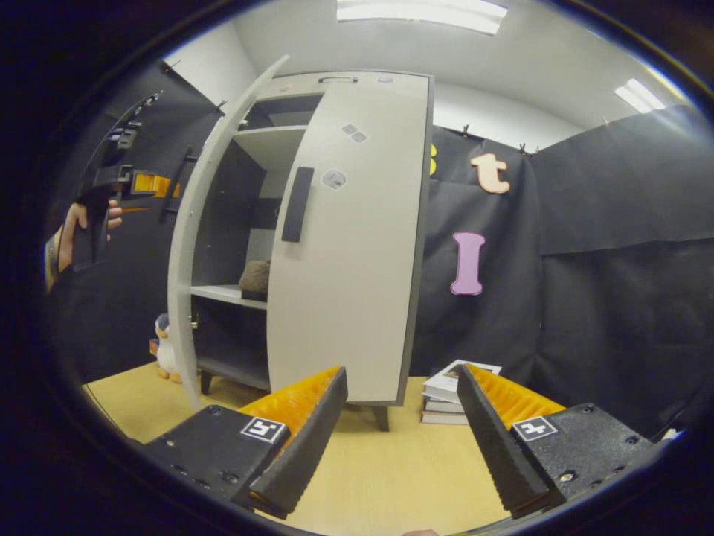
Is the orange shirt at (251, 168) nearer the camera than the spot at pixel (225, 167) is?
I can't see the orange shirt here.

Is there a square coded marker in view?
yes

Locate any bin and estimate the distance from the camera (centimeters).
I'd need a view that shows the bin, and this one doesn't.

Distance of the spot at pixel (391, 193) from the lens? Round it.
42cm

